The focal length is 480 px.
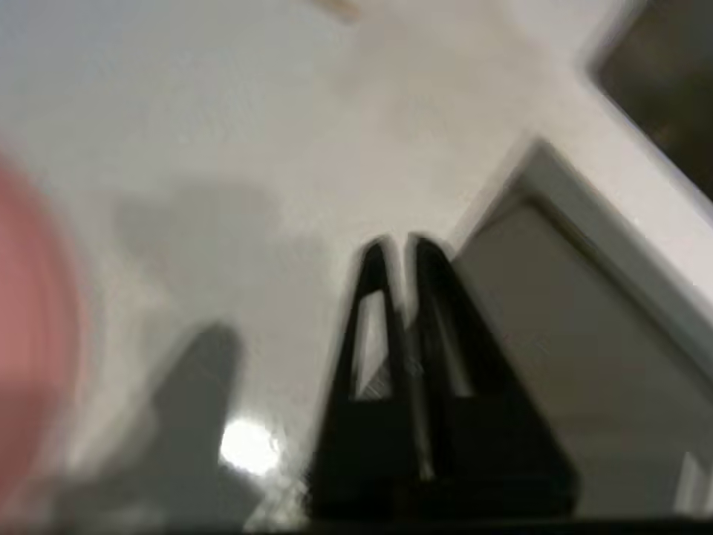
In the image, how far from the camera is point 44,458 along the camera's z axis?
18.7cm

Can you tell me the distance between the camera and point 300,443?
0.213 meters

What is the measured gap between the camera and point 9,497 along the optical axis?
0.181 metres

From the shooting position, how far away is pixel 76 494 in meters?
0.187

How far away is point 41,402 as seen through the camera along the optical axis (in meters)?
0.191

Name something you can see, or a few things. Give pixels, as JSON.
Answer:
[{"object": "white countertop", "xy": [255, 111]}]

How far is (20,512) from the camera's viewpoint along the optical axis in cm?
18.1

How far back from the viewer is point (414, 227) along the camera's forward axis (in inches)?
11.07
